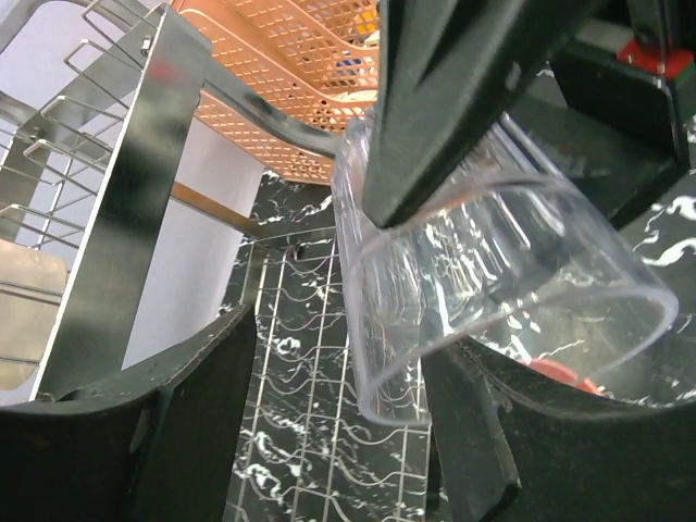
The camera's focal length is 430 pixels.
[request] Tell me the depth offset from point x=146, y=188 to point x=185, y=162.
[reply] Subtracting the depth of point x=146, y=188 from that of point x=185, y=162 gives 0.484 m.
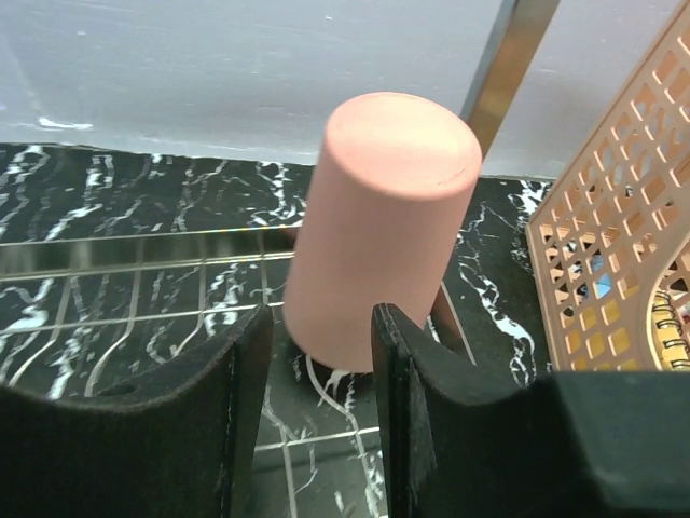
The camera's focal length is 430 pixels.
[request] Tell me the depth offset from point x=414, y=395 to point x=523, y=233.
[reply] Subtracting the depth of point x=414, y=395 from that of point x=523, y=233 gives 0.308 m.
